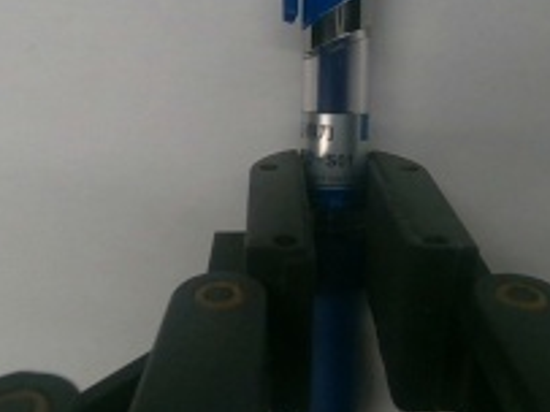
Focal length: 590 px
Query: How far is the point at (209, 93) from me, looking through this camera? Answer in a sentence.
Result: The point at (209, 93) sits about 11.1 cm away.
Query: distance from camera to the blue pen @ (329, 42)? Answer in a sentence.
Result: I'd say 8.4 cm.
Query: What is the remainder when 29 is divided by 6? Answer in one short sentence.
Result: The remainder is 5.
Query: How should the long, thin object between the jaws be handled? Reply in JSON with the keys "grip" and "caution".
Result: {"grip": "Hold it by the barrel with the jaws on opposite sides", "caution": "Squeeze gently so the clear plastic doesn't crack"}
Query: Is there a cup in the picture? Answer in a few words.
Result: No, there isn't.
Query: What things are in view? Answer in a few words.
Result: A blue pen and a dark gripper.
